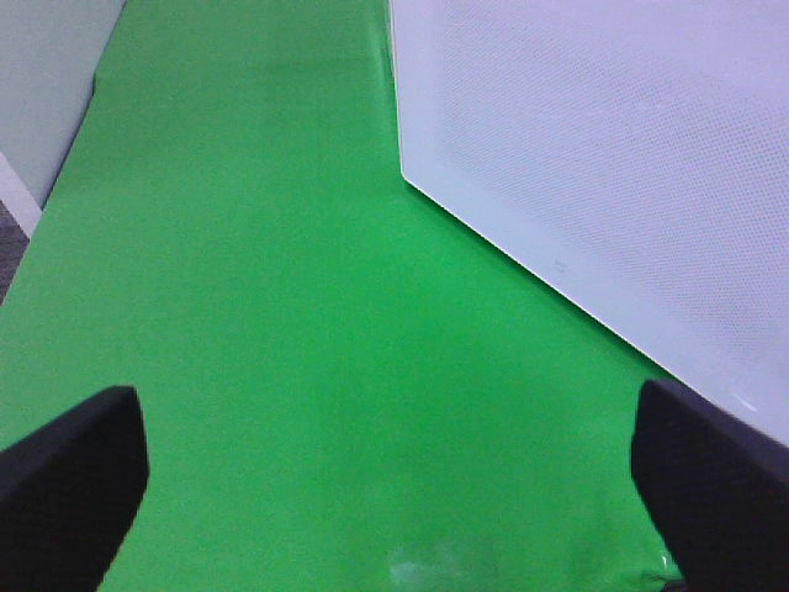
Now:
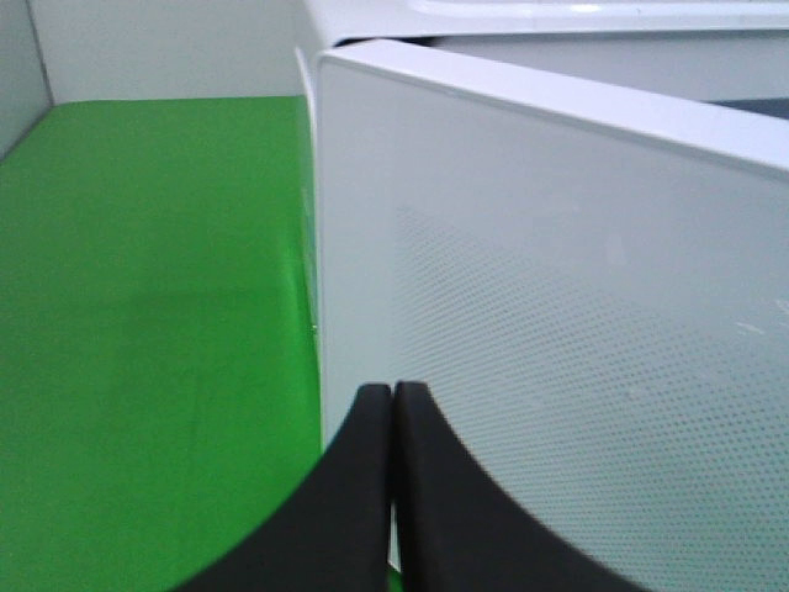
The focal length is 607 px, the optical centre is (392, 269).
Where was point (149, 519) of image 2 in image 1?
[298, 189]
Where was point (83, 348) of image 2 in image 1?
[238, 96]
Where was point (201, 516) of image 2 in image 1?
[328, 189]
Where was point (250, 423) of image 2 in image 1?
[355, 143]
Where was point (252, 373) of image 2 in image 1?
[354, 113]
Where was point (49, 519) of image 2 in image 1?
[239, 188]
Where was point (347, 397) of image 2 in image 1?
[414, 97]
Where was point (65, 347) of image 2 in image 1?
[227, 95]
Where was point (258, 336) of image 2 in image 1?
[357, 90]
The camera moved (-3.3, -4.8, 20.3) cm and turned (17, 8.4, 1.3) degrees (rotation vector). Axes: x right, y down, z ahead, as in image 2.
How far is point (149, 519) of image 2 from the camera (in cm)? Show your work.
In image 1: (298, 189)
Lens distortion: small
With the camera's turn undone = (298, 189) rotated by (-17, -8.4, -1.3) degrees = (203, 374)
Shift in y = 374 − 519 = -145 px
Pixels from centre = 374 − 269 = 105 px
Depth = (focal length × move down − pixels from centre × move ahead) ÷ shift = (607 × (-4.8) − 105 × 20.3) ÷ (-145) = (-2913.6 − 2131.5) ÷ (-145) = -5045.1 ÷ (-145) = 34.8 cm
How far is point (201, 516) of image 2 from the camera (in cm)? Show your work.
In image 1: (328, 189)
Lens distortion: small
With the camera's turn undone = (328, 189) rotated by (-17, -8.4, -1.3) degrees = (235, 374)
Shift in y = 374 − 516 = -142 px
Pixels from centre = 374 − 269 = 105 px
Depth = (focal length × move down − pixels from centre × move ahead) ÷ shift = (607 × (-4.8) − 105 × 20.3) ÷ (-142) = (-2913.6 − 2131.5) ÷ (-142) = -5045.1 ÷ (-142) = 35.5 cm
